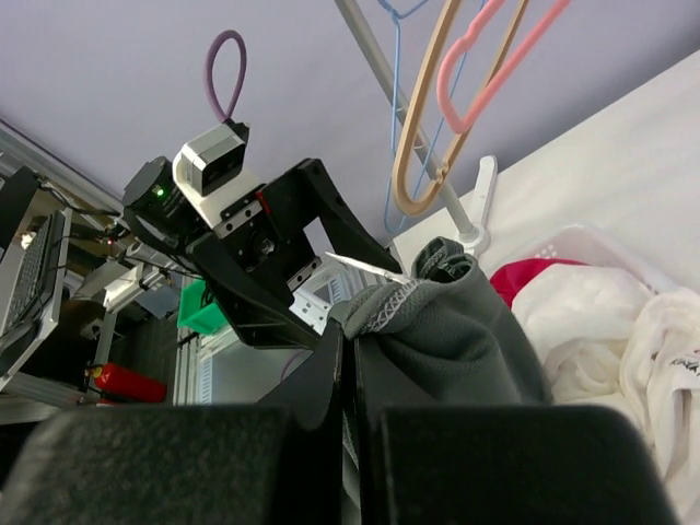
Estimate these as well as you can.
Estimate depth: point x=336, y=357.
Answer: Maybe 100 mm.
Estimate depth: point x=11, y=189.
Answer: Maybe 1281 mm.
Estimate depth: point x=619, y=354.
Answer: Maybe 431 mm.
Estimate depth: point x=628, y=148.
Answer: Maybe 702 mm.
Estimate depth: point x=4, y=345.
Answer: Maybe 1137 mm.
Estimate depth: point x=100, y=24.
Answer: Maybe 573 mm.
